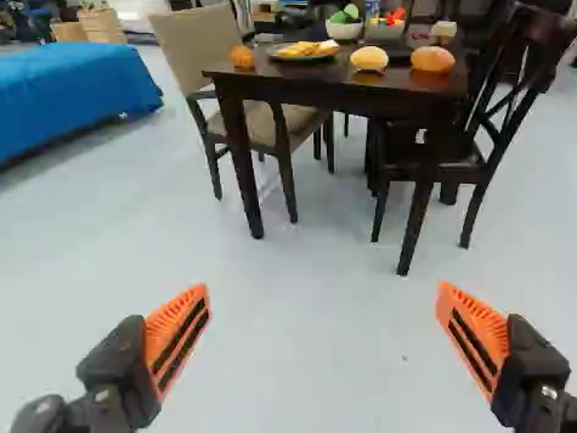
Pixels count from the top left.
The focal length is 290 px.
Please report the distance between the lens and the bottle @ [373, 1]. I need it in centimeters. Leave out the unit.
125.9
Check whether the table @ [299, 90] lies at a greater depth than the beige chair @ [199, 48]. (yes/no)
no
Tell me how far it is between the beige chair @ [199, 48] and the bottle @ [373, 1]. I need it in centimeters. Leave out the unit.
76.7
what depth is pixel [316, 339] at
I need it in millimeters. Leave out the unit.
973
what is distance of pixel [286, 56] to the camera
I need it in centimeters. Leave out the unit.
98.6
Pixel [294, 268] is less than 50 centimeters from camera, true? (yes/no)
no
